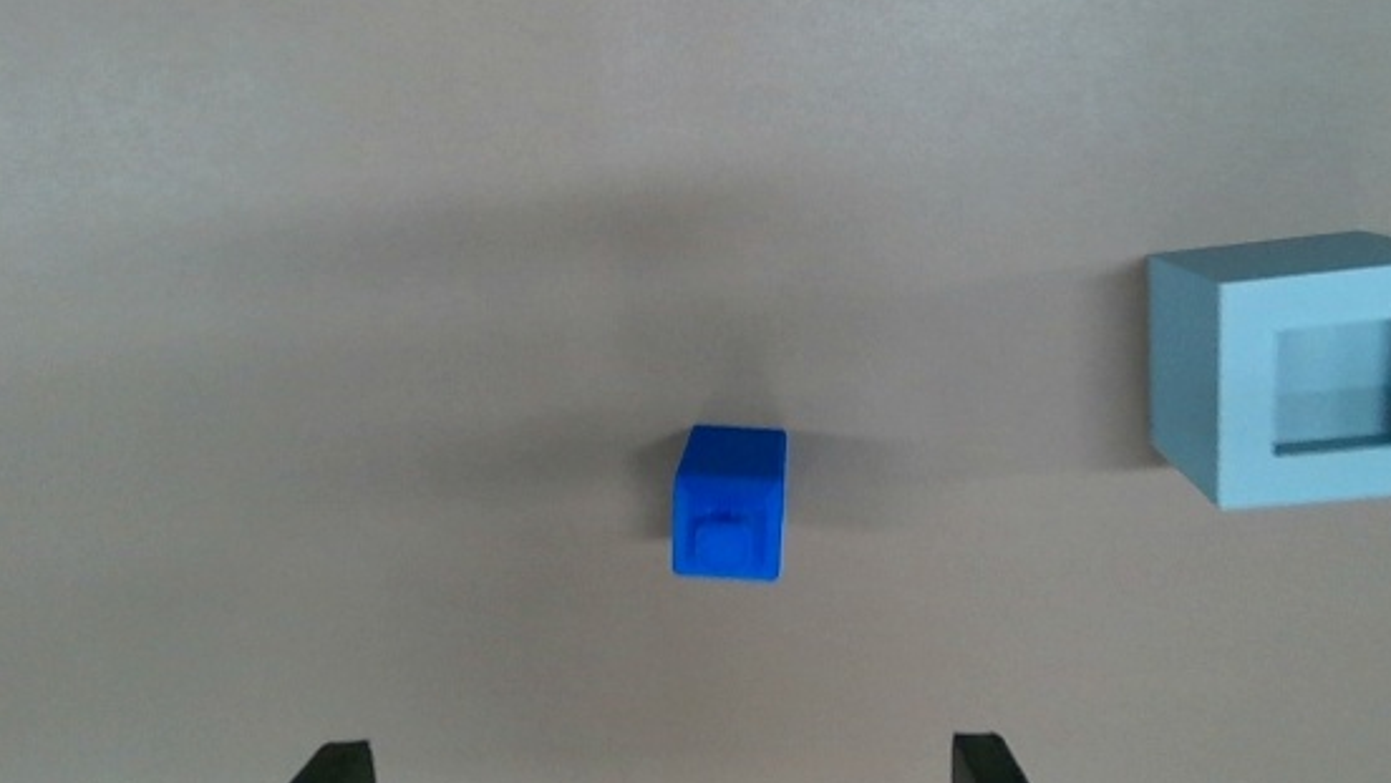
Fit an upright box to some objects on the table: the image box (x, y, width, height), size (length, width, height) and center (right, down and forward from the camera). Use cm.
blue cube: [673, 425, 116, 157]; [4.7, 4.5, 7.8]; [1.7, 4.6, 43.0] cm

